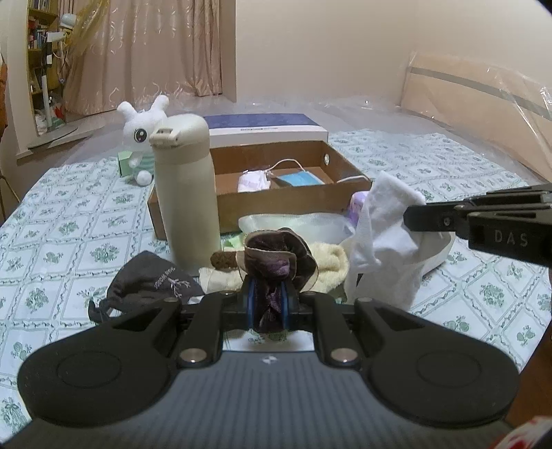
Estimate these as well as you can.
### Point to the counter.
(62, 221)

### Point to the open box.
(293, 204)

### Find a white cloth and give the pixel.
(383, 241)

